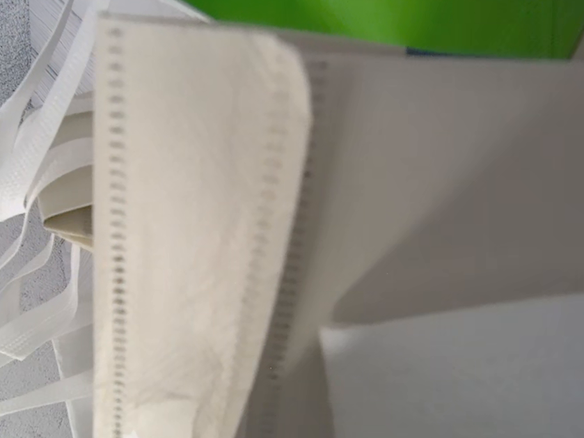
Query: Estimate the distance that separates the spot at pixel (221,423) and the spot at pixel (253,101). (in millimeters)
Result: roughly 53 mm
Query: How far would I have to move to get from the spot at pixel (171,363) to the spot at pixel (291,359) in a straight line? (in millimeters)
Result: roughly 22 mm
Query: Estimate the distance that separates the spot at pixel (127,302) and the spot at pixel (14,38). (in millimeters)
Result: roughly 645 mm
Query: What's the depth to the spot at pixel (291,359)? (in millimeters)
Result: roughly 85 mm
Query: Compare the spot at pixel (14,38) with the spot at pixel (171,363): which one is closer to the camera?
Result: the spot at pixel (171,363)
